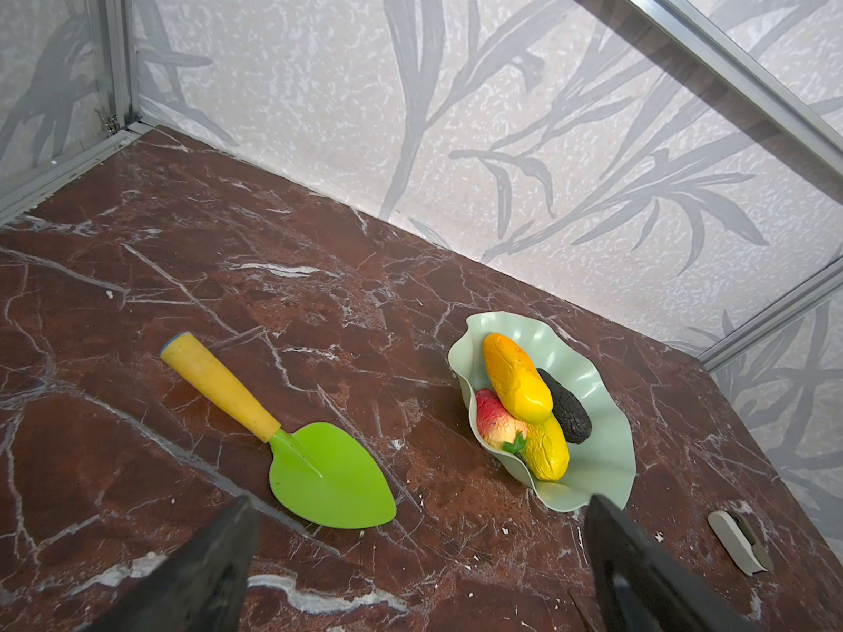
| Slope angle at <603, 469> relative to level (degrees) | 54 |
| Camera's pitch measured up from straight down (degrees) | 52 |
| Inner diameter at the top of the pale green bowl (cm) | 20 |
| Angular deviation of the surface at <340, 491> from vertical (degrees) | 77 |
